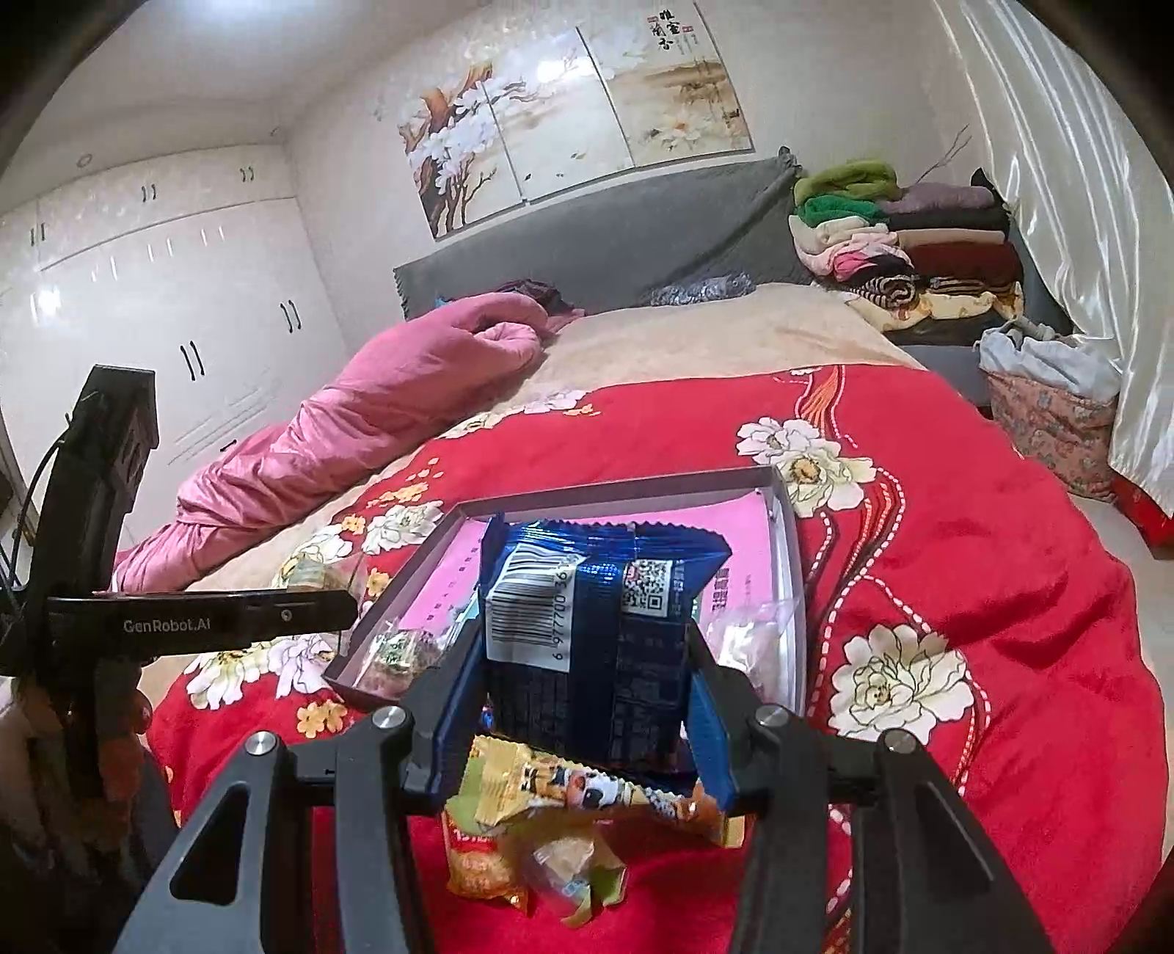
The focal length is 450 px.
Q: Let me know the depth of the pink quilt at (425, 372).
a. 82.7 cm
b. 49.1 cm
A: a.
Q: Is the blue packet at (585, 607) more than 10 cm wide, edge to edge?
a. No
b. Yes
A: a.
